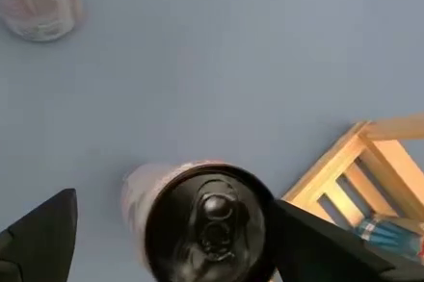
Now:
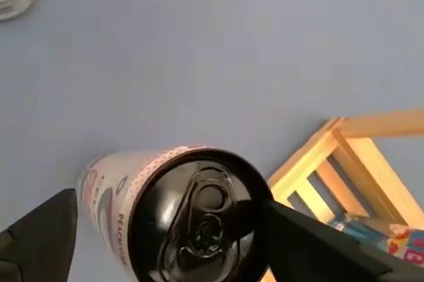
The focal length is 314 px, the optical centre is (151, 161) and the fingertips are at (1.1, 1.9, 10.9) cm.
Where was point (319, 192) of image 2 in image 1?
[348, 193]
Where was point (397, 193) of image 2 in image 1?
out of view
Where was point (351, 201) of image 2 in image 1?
[379, 202]
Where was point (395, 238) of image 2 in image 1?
out of view
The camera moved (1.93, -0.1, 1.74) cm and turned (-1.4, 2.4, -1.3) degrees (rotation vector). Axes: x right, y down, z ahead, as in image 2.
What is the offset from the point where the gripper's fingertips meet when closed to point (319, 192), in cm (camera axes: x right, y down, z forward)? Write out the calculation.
Match in image 1: (348, 193)
Lens distortion: small
With the camera's turn undone = (348, 193) rotated by (1.4, -2.4, 1.3) degrees = (329, 189)
Shift in x = 329 − 319 = 10 px
Pixels from centre = 329 − 151 = 178 px
Depth = (focal length × move right − pixels from centre × move ahead) / shift = (314 × 1.93 − 178 × 1.74) / 10 = (606.02 − 309.72) / 10 = 296.3 / 10 = 29.6 cm
Right of the camera ≈ 16.0 cm
Down from the camera ≈ 2.9 cm
Offset = (right, down, depth) − fingertips = (16.0, 2.9, 29.6) − (1.1, 1.9, 10.9) = (14.9, 1.0, 18.7) cm
Would the fingertips close on that exact spot? no
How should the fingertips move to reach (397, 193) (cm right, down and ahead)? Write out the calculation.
Match in image 1: out of view, so can't triangulate
Depth by eye ≈ 26.5 cm
Right of the camera ≈ 21.1 cm
Down from the camera ≈ 2.8 cm
Offset = (right, down, depth) − fingertips = (21.1, 2.8, 26.5) − (1.1, 1.9, 10.9) = (20.0, 0.9, 15.6) cm
Would the fingertips close on that exact spot? no
